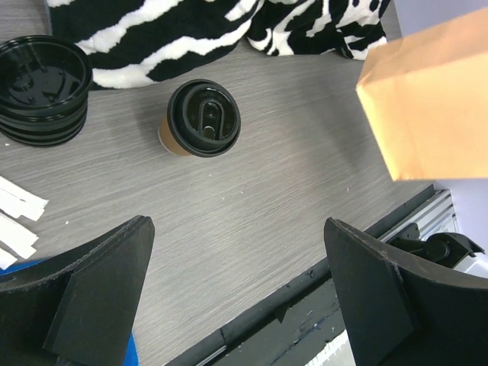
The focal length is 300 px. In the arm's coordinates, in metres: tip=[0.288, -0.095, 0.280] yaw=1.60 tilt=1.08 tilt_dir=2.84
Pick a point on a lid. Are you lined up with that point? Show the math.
Lid: at (46, 75)
Where the gripper would land if lowered straight down: (129, 219)
Gap right in the picture ≈ -0.095 m
Gap up in the picture ≈ 0.139 m
Picture right, in the arm's axes = (cos(yaw), sin(yaw)) = (cos(1.60), sin(1.60)) = (-0.029, 1.000)
Picture up, in the arm's axes = (-sin(yaw), cos(yaw)) = (-1.000, -0.029)
Move = gap right · picture right + gap up · picture up = -0.095 · (-0.029, 1.000) + 0.139 · (-1.000, -0.029) = (-0.136, -0.099) m
Goal = tip + move = (0.288, -0.095) + (-0.136, -0.099) = (0.152, -0.194) m
Distance to move = √((-0.136)² + (-0.099)²) = 0.168 m
Lined up (within 0.02 m)? 0.168 ≥ 0.02, so no
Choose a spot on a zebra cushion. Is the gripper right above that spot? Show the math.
Zebra cushion: at (138, 42)
Where the gripper would land if lowered straight down: (129, 219)
Gap right in the picture ≈ -0.009 m, ignoring height (the point only appears right of the landing spot because of the viewpoint)
Gap up in the picture ≈ 0.204 m
Picture right, in the arm's axes = (cos(yaw), sin(yaw)) = (cos(1.60), sin(1.60)) = (-0.029, 1.000)
Picture up, in the arm's axes = (-sin(yaw), cos(yaw)) = (-1.000, -0.029)
Move = gap right · picture right + gap up · picture up = -0.009 · (-0.029, 1.000) + 0.204 · (-1.000, -0.029) = (-0.204, -0.015) m
Goal = tip + move = (0.288, -0.095) + (-0.204, -0.015) = (0.084, -0.110) m
Distance to move = √((-0.204)² + (-0.015)²) = 0.205 m
Lined up (within 0.02 m)? 0.205 ≥ 0.02, so no
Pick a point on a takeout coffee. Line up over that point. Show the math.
Takeout coffee: at (200, 125)
Where the gripper would land if lowered straight down: (129, 219)
Gap right in the picture ≈ 0.049 m
Gap up in the picture ≈ 0.101 m
Picture right, in the arm's axes = (cos(yaw), sin(yaw)) = (cos(1.60), sin(1.60)) = (-0.029, 1.000)
Picture up, in the arm's axes = (-sin(yaw), cos(yaw)) = (-1.000, -0.029)
Move = gap right · picture right + gap up · picture up = 0.049 · (-0.029, 1.000) + 0.101 · (-1.000, -0.029) = (-0.102, 0.046) m
Goal = tip + move = (0.288, -0.095) + (-0.102, 0.046) = (0.186, -0.049) m
Distance to move = √((-0.102)² + 0.046²) = 0.112 m
Lined up before moving (within 0.02 m)? 0.112 ≥ 0.02, so no
